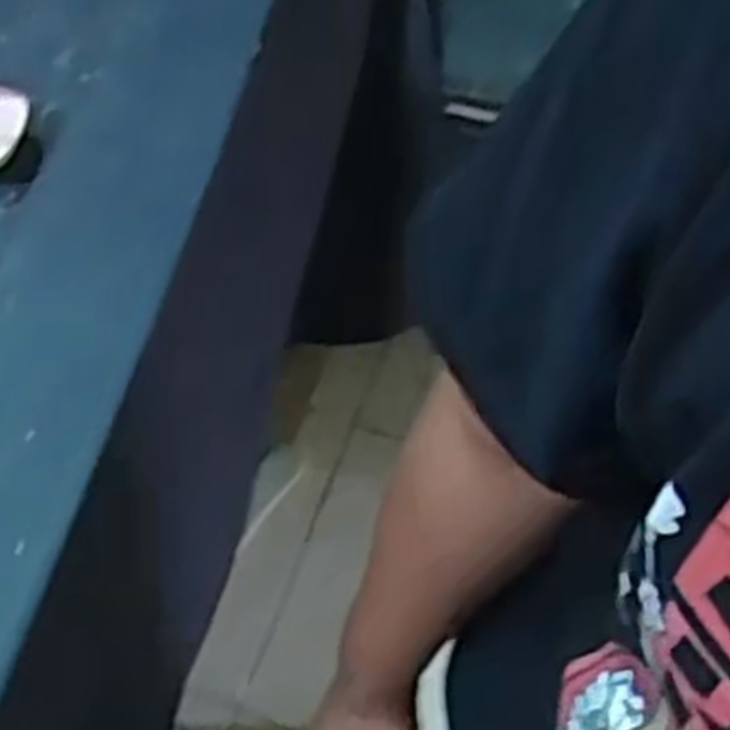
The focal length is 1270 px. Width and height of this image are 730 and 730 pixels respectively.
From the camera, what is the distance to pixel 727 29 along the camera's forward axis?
0.28m

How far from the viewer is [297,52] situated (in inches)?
36.74

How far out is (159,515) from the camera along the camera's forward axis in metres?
1.08

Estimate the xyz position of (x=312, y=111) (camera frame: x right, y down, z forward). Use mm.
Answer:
(-42, -198, 1003)

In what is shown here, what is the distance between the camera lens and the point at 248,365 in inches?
41.43

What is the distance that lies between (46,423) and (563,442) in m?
0.40

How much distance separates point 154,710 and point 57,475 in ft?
1.92

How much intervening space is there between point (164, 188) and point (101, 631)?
445 mm

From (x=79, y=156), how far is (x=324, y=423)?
2.860 feet

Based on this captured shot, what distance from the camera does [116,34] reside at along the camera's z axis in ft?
2.77

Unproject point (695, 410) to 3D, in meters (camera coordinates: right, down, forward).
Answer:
(0.074, 0.010, 0.289)

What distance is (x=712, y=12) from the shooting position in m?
0.28

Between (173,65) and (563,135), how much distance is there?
0.54 metres

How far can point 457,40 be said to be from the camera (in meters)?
1.20

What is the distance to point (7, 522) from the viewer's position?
0.68 m

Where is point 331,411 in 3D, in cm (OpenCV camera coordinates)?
(-4.4, 6.2, 164.5)

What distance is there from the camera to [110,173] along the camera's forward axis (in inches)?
31.86
